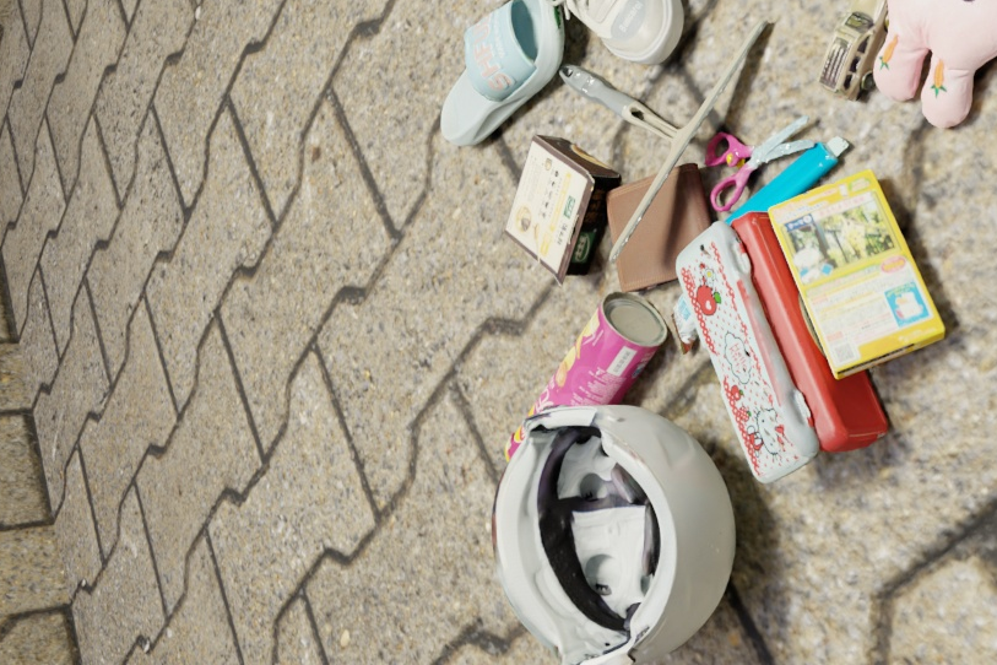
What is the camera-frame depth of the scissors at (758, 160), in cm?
95.3
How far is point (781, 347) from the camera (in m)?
0.844
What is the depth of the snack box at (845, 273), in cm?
84.6
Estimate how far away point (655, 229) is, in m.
1.022
